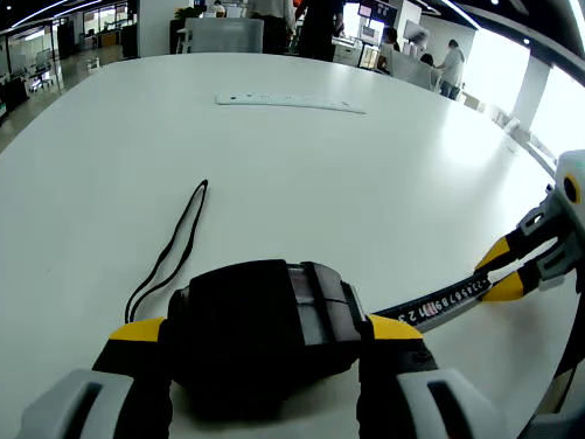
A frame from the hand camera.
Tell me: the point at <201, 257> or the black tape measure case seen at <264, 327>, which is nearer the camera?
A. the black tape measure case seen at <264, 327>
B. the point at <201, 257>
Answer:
A
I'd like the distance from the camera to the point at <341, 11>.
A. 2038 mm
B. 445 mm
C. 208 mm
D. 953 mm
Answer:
A
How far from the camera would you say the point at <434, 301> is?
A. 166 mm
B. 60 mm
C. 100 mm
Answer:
A
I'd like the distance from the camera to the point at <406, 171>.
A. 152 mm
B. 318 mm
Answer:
B
